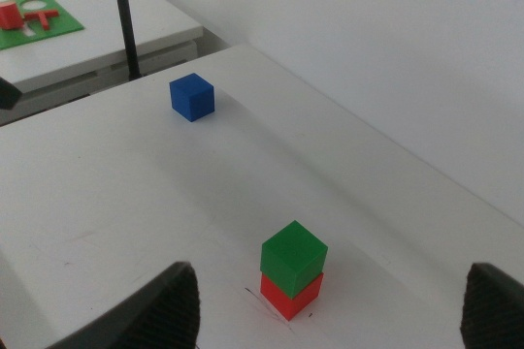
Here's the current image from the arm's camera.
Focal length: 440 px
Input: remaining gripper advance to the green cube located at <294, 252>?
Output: Around 289mm to go.
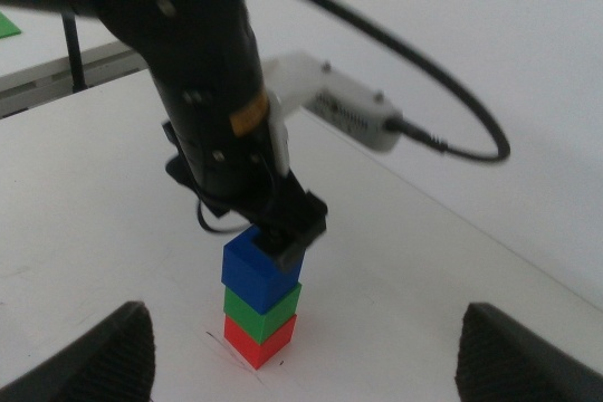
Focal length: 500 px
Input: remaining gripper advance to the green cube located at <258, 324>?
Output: Around 278mm to go.
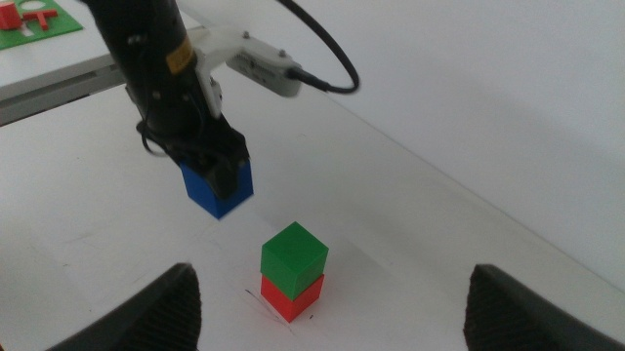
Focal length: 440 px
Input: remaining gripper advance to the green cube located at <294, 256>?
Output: Around 285mm to go.
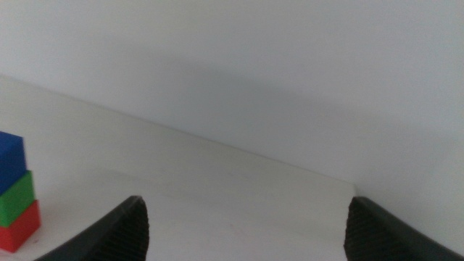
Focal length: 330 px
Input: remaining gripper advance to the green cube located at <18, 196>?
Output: Around 238mm to go.
